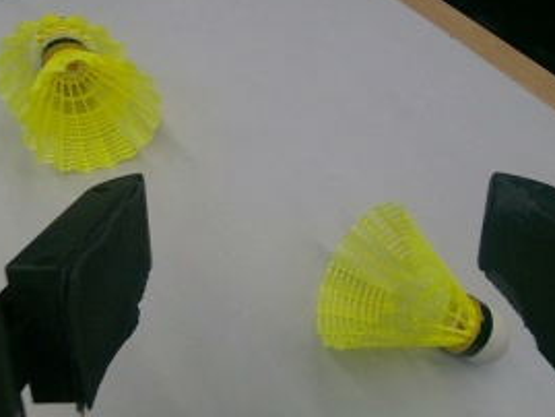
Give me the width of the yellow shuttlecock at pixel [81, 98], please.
8.1 centimetres
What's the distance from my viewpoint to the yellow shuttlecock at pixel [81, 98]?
24.0 centimetres
